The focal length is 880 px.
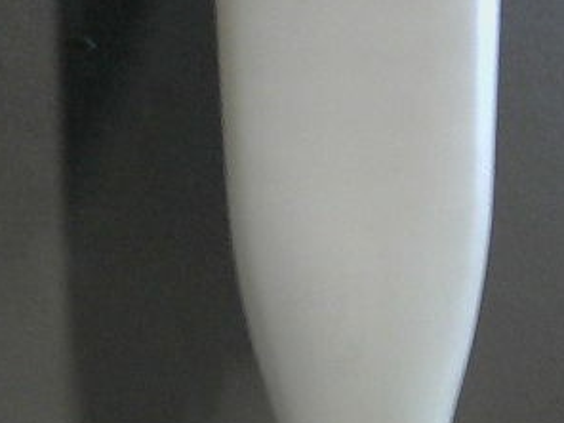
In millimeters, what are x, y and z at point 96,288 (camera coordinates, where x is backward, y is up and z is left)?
(-196, -17, 41)

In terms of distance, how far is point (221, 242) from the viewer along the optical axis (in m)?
0.201

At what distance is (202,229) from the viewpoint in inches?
7.81

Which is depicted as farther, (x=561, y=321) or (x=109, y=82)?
(x=561, y=321)

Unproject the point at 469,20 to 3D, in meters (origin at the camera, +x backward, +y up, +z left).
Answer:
(-0.104, 0.023, -0.022)

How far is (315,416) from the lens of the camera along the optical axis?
11.1 centimetres

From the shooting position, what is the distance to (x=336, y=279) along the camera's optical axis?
0.350ft

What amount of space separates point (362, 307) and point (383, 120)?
0.074ft

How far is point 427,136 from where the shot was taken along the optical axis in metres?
0.104

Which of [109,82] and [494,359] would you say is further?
[494,359]

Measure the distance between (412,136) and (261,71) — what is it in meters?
0.020

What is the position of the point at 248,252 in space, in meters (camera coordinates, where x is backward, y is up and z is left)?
(-0.112, -0.005, 0.004)

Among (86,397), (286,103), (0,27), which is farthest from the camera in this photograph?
(86,397)

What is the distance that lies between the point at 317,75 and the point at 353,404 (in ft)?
0.133

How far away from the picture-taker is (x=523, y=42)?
206 mm

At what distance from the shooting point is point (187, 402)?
208mm

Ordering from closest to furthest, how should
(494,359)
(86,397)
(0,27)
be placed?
(0,27), (86,397), (494,359)

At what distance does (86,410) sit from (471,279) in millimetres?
121

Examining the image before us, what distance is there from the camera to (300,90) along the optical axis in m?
0.105

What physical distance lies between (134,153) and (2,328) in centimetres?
4.8

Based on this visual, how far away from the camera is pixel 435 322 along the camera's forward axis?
0.355 feet

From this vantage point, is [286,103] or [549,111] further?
[549,111]

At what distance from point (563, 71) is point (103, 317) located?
12.2 cm
